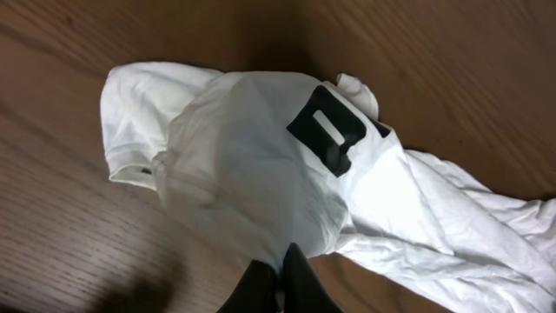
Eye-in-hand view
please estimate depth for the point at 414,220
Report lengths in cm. 32.2cm
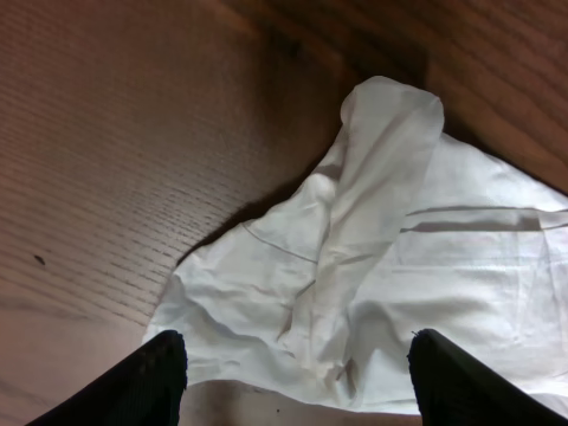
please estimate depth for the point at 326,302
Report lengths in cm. 19.7cm
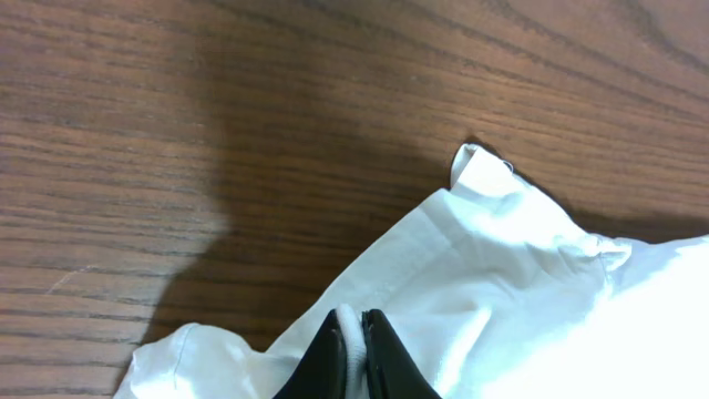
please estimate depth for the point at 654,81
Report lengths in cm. 19.6cm
